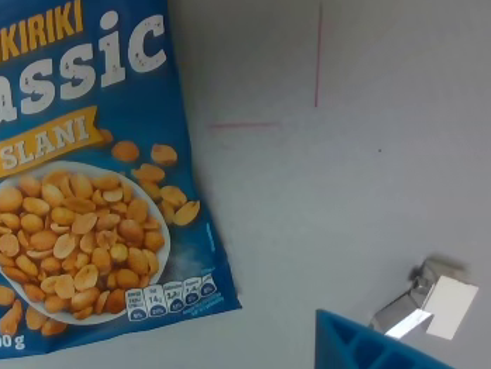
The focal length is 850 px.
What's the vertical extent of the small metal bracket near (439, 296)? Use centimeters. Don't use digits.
two centimetres

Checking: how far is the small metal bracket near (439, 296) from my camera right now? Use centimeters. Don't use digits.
forty-two centimetres

